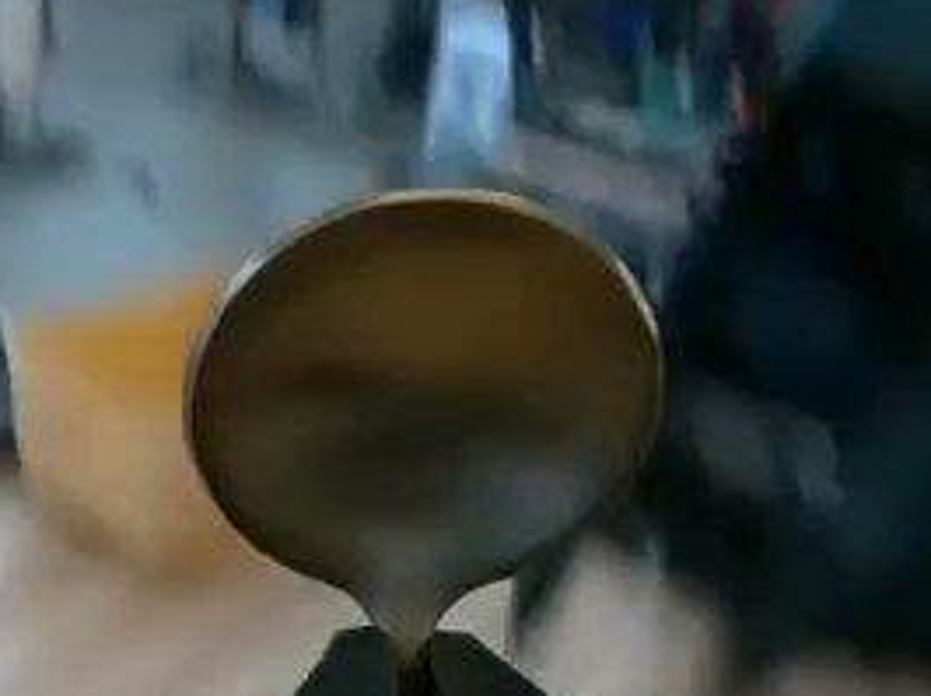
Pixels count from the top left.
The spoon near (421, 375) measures 4.0 centimeters across.
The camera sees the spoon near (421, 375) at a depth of 11.0 centimeters.
